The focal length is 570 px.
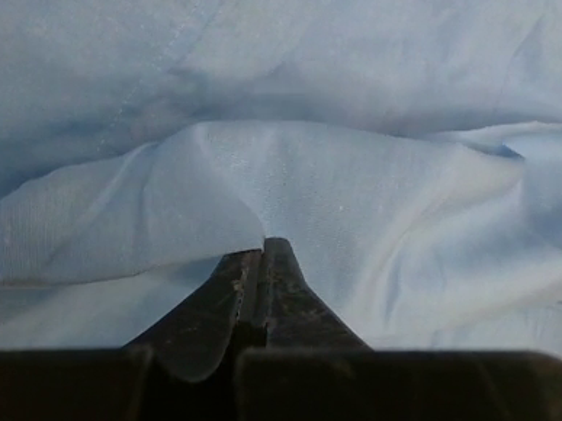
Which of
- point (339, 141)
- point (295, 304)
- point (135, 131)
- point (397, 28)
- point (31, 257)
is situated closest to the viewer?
point (295, 304)

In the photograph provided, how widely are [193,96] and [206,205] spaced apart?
4.5 cm

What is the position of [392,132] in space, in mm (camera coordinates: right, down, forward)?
(53, -37, 266)

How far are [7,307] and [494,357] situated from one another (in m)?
0.160

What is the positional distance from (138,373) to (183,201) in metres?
0.137

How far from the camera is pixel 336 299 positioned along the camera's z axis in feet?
0.717

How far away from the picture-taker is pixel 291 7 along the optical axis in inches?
8.35

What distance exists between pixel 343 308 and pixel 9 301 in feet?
0.388

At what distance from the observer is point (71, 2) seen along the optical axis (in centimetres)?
16.7

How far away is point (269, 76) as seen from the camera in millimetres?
214

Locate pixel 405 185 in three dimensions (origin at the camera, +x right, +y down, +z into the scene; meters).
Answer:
(0.051, -0.011, 0.233)

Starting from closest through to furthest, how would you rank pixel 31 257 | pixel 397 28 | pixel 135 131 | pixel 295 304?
1. pixel 295 304
2. pixel 31 257
3. pixel 135 131
4. pixel 397 28

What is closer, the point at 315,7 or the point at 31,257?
the point at 31,257

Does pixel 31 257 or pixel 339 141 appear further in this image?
pixel 339 141

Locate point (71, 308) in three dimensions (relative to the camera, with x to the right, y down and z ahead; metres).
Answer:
(-0.064, 0.030, 0.175)

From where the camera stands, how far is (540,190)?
12.67 inches

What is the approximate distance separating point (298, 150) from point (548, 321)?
0.255 m

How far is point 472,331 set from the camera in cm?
31.4

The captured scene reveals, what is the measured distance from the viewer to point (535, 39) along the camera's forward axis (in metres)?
0.327

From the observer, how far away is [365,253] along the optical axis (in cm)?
22.2

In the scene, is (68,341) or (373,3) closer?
(68,341)

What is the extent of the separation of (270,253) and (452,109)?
195 mm

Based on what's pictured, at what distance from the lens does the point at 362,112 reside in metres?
0.250
